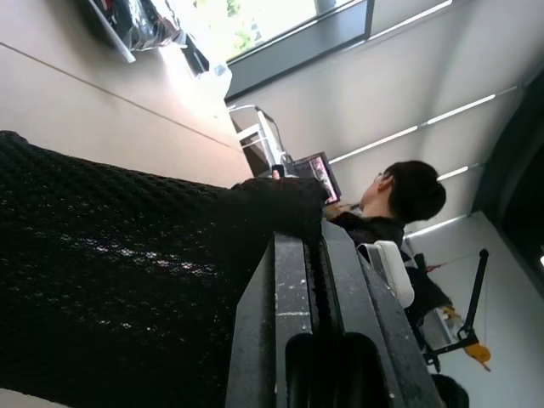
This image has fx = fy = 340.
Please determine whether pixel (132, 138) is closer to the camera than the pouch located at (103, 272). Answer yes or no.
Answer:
no
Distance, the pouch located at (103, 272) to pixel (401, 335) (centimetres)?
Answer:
8.4 centimetres
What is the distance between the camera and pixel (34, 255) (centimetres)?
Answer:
10.2 centimetres
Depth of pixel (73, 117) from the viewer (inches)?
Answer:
10.0 inches
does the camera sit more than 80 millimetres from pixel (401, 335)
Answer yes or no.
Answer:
no
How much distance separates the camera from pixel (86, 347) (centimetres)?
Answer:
9.3 centimetres
